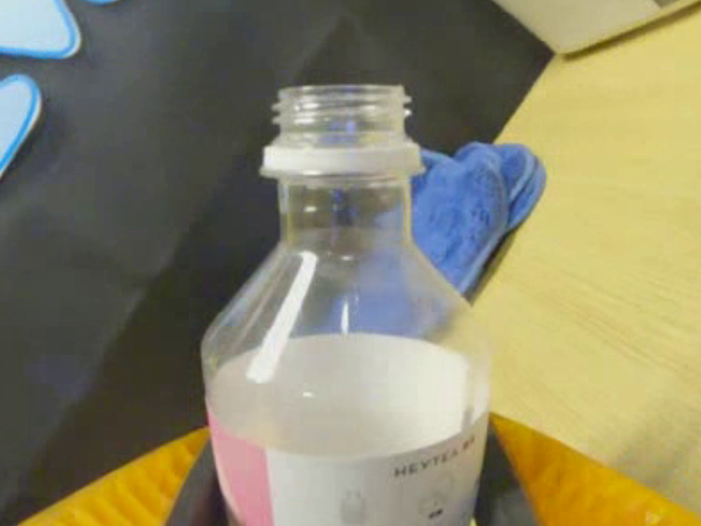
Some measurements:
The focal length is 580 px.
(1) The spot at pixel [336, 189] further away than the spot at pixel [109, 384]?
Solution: no
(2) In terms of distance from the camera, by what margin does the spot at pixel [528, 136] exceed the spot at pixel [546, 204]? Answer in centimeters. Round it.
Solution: 10 centimeters
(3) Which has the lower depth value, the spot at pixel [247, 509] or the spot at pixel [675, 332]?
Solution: the spot at pixel [247, 509]
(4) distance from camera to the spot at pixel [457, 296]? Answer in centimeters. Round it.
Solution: 12 centimeters
